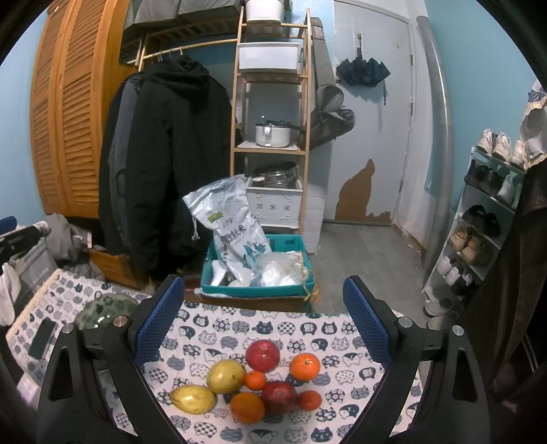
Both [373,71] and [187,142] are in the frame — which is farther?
[373,71]

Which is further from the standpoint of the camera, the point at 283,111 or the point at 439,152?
the point at 439,152

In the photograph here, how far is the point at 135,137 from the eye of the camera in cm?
54.6

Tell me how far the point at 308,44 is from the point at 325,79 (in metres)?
0.164

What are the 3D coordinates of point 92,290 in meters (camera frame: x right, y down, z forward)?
(-0.540, 0.218, 0.470)

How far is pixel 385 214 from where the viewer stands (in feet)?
5.526

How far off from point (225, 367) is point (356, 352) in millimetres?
293

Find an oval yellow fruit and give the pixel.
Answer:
(193, 398)

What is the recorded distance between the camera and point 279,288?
60.1 cm

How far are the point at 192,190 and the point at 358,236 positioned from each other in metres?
1.347

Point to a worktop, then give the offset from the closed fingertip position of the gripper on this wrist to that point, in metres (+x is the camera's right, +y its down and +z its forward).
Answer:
[274, 328], offset (0.021, 0.214, 0.318)

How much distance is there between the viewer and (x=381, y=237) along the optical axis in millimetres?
1549

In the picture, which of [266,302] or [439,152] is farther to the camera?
[439,152]

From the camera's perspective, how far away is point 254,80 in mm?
809

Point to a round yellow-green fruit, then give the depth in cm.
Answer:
(225, 376), 29.4 cm

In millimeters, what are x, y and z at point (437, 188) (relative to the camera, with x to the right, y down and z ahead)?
(1296, -242, 1177)

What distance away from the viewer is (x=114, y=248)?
2.280ft

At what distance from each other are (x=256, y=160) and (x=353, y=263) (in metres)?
0.874

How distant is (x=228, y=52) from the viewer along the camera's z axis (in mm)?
824

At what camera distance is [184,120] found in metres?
0.618
